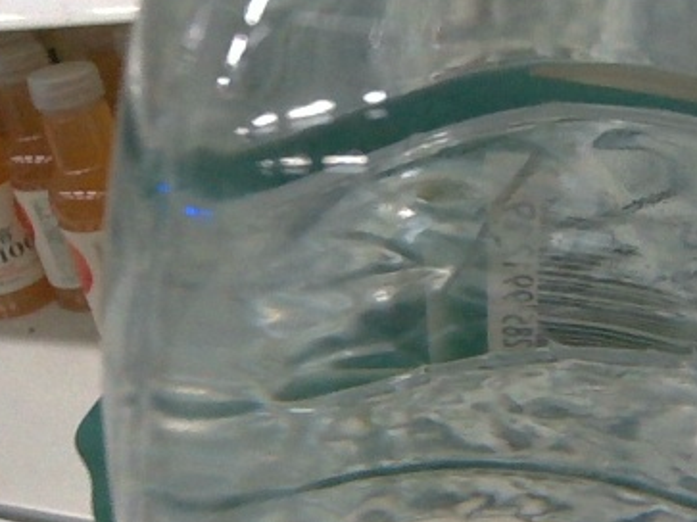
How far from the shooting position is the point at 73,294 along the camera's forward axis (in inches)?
23.32

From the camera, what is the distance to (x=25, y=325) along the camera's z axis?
61.0cm

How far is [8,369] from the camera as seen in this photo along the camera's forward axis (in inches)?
22.45

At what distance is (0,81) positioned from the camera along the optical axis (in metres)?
0.525

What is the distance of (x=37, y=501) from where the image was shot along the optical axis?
0.459 meters

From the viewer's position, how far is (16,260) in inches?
23.22

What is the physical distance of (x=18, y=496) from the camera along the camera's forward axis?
1.529 feet

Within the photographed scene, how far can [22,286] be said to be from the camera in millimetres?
600
